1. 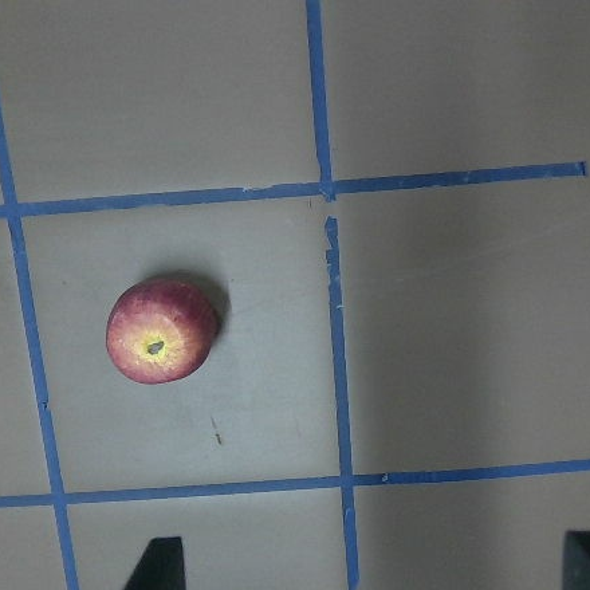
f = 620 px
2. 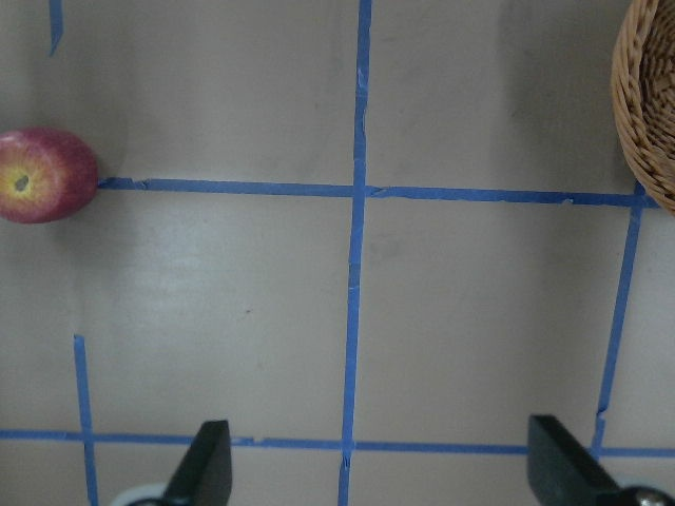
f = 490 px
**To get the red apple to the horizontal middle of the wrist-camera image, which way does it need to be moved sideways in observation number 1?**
right

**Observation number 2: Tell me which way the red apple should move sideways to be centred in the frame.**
right

